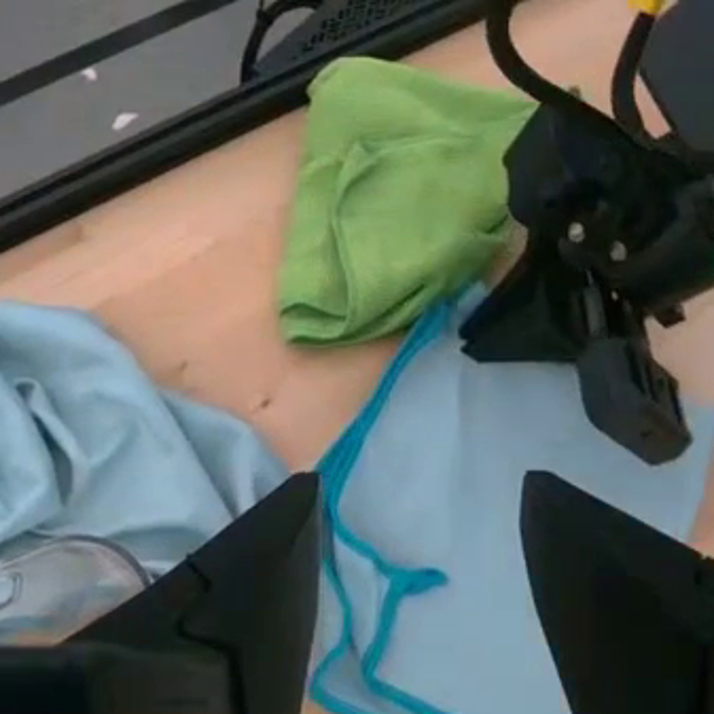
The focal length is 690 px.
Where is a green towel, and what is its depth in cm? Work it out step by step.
Position in the image: (401, 219)
Edge pixels: (297, 194), (506, 228)
Apparent span = √((506 − 297)² + (228 − 194)²) = 212 px
Physical span ≈ 12.2 cm
Distance from the camera = focal length × physical span ÷ apparent span = 690 × 12.2 ÷ 212 = 39.7 cm
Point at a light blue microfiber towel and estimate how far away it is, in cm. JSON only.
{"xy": [39, 443], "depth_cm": 32.0}
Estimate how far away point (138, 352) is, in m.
0.379
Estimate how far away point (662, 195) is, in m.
0.254
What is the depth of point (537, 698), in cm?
31.0
